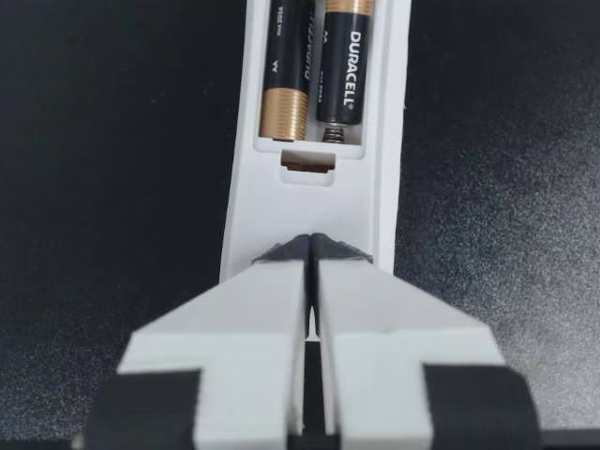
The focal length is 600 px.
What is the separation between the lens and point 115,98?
20.2 centimetres

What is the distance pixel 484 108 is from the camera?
20.5cm

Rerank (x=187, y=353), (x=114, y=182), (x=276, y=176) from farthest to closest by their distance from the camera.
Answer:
(x=114, y=182), (x=276, y=176), (x=187, y=353)

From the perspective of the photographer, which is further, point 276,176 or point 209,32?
point 209,32

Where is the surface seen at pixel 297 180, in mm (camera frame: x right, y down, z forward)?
(-6, -12, 177)

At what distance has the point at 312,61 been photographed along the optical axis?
198 mm

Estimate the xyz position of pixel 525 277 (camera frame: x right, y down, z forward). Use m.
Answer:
(0.069, 0.019, 0.200)

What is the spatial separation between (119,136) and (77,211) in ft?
0.094

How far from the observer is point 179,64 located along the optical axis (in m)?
0.203

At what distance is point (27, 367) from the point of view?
0.637 feet

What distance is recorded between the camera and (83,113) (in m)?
0.201

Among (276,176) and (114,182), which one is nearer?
(276,176)

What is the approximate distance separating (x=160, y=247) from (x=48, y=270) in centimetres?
3.8

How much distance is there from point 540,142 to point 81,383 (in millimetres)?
173

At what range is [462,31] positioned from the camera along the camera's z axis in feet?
0.679

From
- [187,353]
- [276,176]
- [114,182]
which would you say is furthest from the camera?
[114,182]

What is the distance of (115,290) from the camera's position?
7.73 inches

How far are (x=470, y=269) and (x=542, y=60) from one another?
0.077 metres

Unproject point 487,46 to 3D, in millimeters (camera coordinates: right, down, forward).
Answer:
(58, -61, 207)

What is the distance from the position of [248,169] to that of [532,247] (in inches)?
3.87

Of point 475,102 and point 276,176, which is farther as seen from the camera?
point 475,102

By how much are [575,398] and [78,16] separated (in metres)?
0.210

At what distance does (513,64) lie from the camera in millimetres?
206
